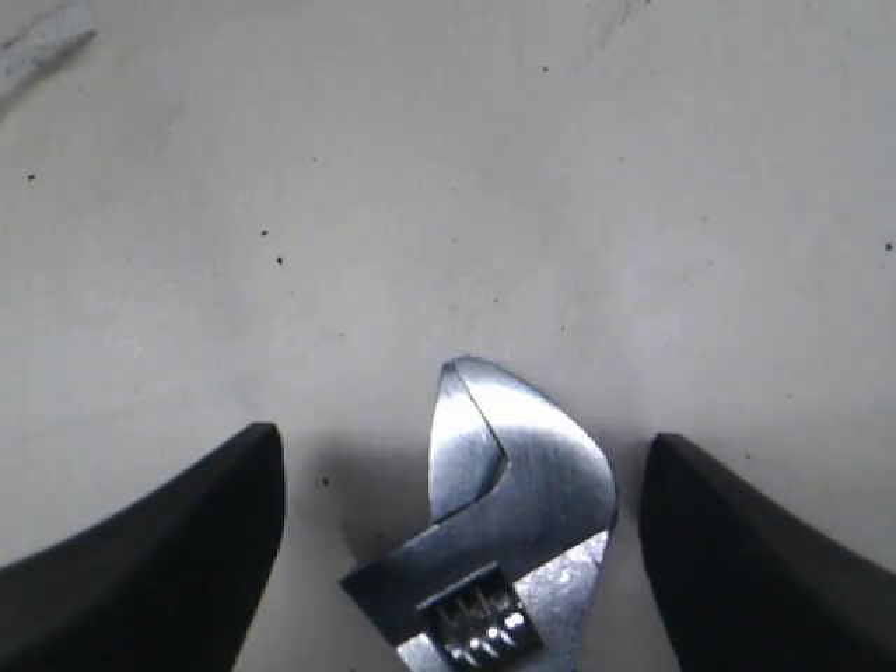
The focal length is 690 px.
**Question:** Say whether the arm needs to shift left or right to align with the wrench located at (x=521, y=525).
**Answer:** right

